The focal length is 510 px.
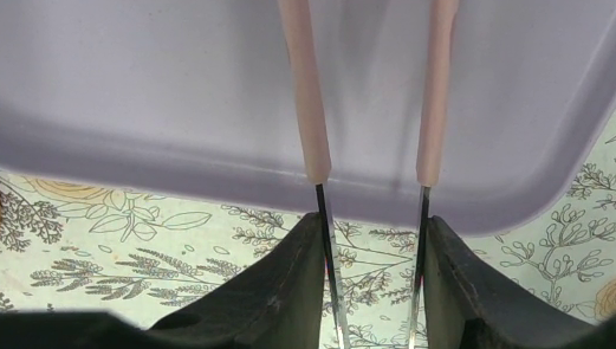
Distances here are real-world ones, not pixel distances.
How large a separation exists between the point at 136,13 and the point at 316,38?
0.055 m

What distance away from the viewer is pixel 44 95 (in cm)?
18.1

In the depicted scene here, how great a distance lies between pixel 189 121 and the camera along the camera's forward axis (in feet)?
0.604

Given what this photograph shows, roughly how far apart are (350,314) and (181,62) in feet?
0.470

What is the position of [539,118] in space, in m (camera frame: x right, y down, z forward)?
(0.083, -0.020, 0.175)

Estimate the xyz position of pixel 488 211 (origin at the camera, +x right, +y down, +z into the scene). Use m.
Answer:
(0.072, 0.015, 0.198)

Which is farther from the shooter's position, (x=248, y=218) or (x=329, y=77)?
(x=248, y=218)

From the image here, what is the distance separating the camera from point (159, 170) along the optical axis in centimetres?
19.3

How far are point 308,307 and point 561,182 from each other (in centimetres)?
12.7

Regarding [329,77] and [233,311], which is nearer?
[233,311]

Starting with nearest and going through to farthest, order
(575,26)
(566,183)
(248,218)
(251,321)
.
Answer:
(251,321), (575,26), (566,183), (248,218)

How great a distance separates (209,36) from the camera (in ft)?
0.540

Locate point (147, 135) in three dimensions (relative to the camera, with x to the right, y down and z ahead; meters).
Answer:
(-0.056, -0.014, 0.188)

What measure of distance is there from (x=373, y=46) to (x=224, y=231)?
10.1 centimetres

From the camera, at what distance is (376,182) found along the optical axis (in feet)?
0.639

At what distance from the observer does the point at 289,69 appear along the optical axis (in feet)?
0.556

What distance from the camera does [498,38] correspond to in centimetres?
15.8

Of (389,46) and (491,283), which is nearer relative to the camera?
(491,283)

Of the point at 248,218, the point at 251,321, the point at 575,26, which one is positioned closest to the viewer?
the point at 251,321

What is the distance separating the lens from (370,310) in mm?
246

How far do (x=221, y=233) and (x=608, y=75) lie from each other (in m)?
0.159

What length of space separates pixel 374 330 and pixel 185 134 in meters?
0.137

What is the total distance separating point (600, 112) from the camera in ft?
0.530
